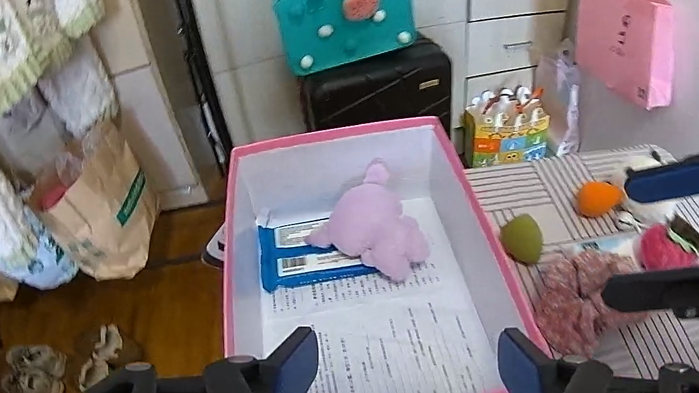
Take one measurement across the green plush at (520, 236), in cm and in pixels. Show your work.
Real span ≈ 4.7 cm
Endpoints: (510, 221), (537, 261)
Apparent span = sqrt((537 - 510)^2 + (261 - 221)^2) = 48 px
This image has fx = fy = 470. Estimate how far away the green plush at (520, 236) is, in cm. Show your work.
Distance = focal length * real span / apparent span = 470 * 4.7 / 48 = 46.0 cm
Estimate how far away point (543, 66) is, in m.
1.31
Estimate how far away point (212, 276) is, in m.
1.22
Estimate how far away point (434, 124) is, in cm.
44.0
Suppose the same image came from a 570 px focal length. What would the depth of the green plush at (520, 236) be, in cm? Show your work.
Distance = focal length * real span / apparent span = 570 * 4.7 / 48 = 55.8 cm
